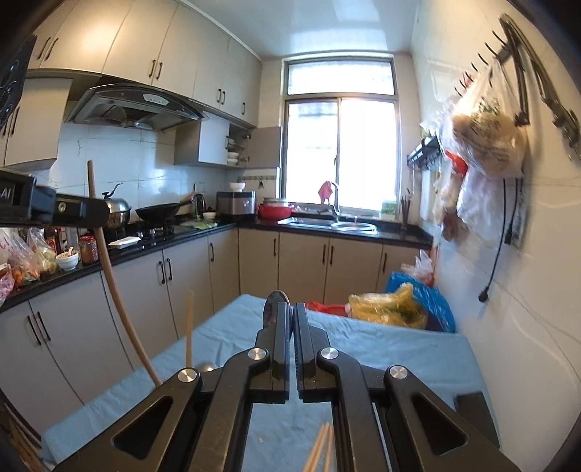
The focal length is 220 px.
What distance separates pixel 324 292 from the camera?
64.04 inches

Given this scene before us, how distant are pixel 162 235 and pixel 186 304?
464 millimetres

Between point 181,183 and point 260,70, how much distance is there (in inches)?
59.76

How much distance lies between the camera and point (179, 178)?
67.72 inches

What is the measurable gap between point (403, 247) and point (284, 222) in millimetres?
923

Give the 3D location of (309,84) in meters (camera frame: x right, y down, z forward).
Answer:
(0.244, -1.771, 1.876)

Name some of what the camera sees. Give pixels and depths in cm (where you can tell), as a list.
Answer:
- metal spoon (271, 308)
- curved wooden handle (109, 268): 11.6 cm

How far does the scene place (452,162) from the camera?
25.18 inches

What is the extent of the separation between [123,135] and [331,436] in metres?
1.830

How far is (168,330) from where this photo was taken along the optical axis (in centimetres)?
115.9

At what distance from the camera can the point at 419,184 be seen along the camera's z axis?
1.586 meters

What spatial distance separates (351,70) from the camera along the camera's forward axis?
1675mm

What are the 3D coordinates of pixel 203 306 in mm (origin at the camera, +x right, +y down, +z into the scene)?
(-588, 395, 1477)

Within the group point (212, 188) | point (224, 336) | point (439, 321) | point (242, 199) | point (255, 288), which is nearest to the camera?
point (224, 336)

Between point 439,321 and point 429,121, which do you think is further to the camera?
point 429,121

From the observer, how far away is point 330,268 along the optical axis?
1.566m

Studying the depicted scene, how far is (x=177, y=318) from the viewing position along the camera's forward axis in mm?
1229

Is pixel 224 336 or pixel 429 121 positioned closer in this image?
pixel 224 336
